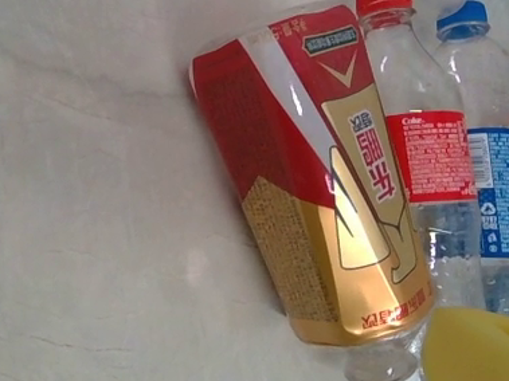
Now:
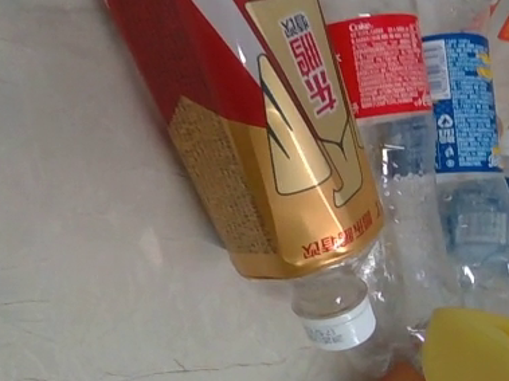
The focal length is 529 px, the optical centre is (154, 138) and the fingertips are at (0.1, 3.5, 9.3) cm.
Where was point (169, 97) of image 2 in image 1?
[247, 176]
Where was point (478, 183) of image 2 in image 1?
out of view
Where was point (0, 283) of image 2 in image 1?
[95, 331]
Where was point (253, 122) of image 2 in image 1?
[322, 204]
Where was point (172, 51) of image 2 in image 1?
[254, 138]
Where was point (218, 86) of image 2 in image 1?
[294, 171]
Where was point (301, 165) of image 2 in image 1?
[363, 244]
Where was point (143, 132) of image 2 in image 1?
[219, 204]
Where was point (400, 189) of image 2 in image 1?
[448, 271]
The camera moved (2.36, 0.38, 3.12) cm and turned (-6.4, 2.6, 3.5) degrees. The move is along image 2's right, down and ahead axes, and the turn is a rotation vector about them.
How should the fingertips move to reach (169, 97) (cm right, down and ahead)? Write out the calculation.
In image 1: (247, 176)
Lens distortion: small
With the camera's turn undone = (247, 176) rotated by (6.4, -2.6, -3.5) degrees = (223, 112)
Shift in x = 223 - 169 = 54 px
Pixels from centre = 223 - 154 = 69 px
Depth = (focal length * move right - pixels from centre * move ahead) / shift = (529 * 2.36 - 69 * 3.12) / 54 = (1248.44 - 215.28) / 54 = 1033.16 / 54 = 19.1 cm
Right of the camera = (x - centre x) * depth / focal length = (169 - 154) * 19.1 / 529 = 0.5 cm
Down from the camera = (y - centre y) * depth / focal length = (97 - 138) * 19.1 / 529 = -1.5 cm
Offset = (right, down, depth) - fingertips = (0.5, -1.5, 19.1) - (0.1, 3.5, 9.3) = (0.4, -5.0, 9.8) cm
Between the fingers? no
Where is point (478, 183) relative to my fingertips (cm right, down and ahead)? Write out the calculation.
In image 1: out of view, so can't triangulate
Depth by eye ≈ 27.5 cm
Right of the camera ≈ 17.0 cm
Down from the camera ≈ 2.3 cm
Offset = (right, down, depth) - fingertips = (17.0, 2.3, 27.5) - (0.1, 3.5, 9.3) = (16.9, -1.2, 18.2) cm
Between the fingers? no
